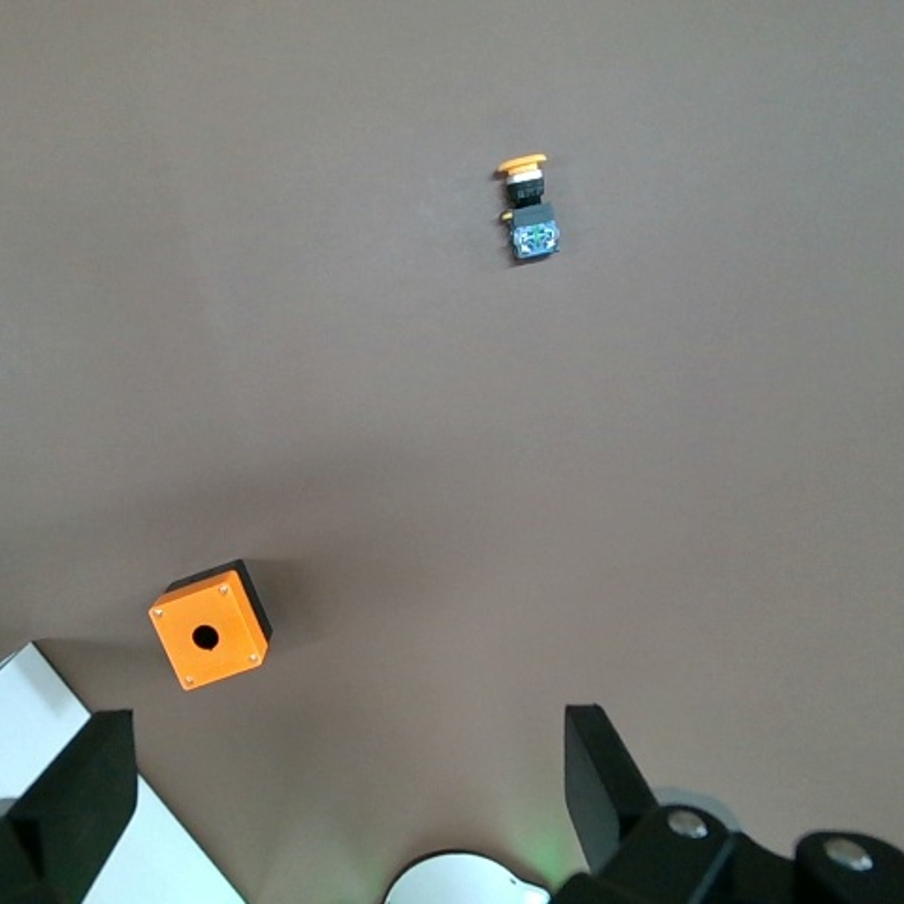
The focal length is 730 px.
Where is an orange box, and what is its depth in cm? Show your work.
Pixel: (211, 622)
Endpoints: (191, 577), (233, 674)
Span in pixels = √((233 - 191)² + (674 - 577)²) = 106 px
Actual span ≈ 9.0 cm
Depth = focal length × actual span / span in pixels = 730 × 9.0 / 106 = 62.0 cm
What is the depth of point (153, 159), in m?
0.590
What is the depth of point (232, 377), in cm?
62.4
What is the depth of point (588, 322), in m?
0.617
